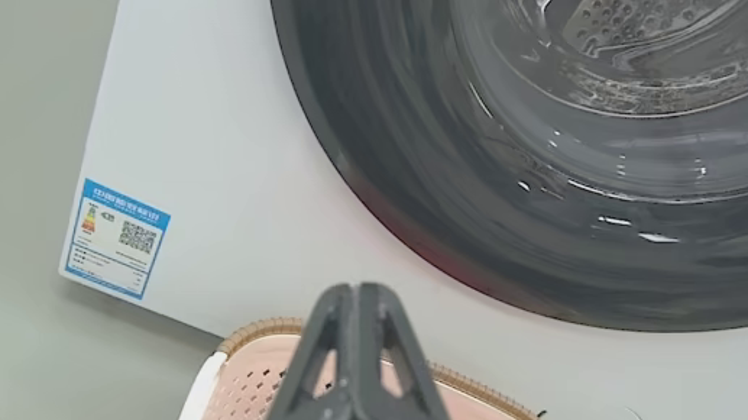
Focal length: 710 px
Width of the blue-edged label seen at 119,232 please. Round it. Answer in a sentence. From the image, the width of the blue-edged label seen at 119,232 is estimated at 3 in.
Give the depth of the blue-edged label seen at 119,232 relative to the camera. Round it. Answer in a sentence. In this image, the depth of the blue-edged label seen at 119,232 is roughly 23 in.
